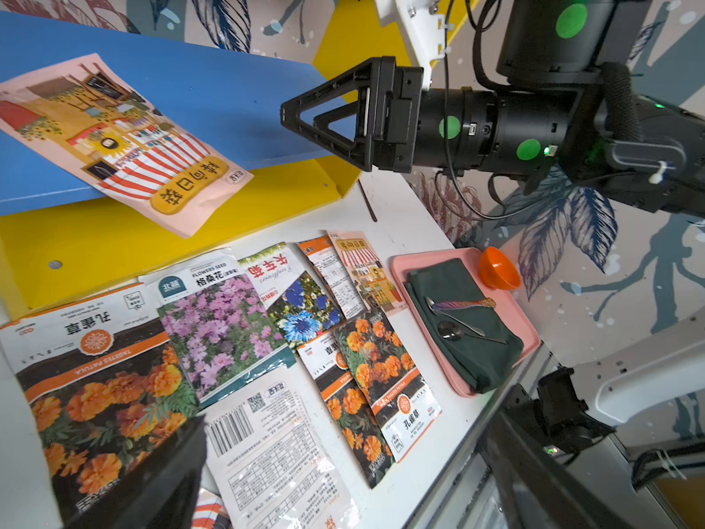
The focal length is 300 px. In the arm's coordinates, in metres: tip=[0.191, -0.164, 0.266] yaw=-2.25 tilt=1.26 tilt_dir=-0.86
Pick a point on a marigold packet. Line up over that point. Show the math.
Marigold packet: at (90, 355)
Spot straight below the gripper: (200, 505)
Error right in the image ≈ -0.129 m
Error up in the image ≈ 0.098 m
Image right, in the arm's axes = (cos(yaw), sin(yaw)) = (cos(-2.25), sin(-2.25)) = (-0.628, -0.778)
Image up, in the arm's axes = (-sin(yaw), cos(yaw)) = (0.778, -0.628)
Move = error right × image right + error up × image up = -0.129 × (-0.628, -0.778) + 0.098 × (0.778, -0.628) = (0.157, 0.039) m
Target = tip + move = (0.191, -0.164) + (0.157, 0.039) = (0.348, -0.125) m
Length of the move = √(0.157² + 0.039²) = 0.162 m
Lined up already (within 0.02 m)? 0.162 ≥ 0.02, so no
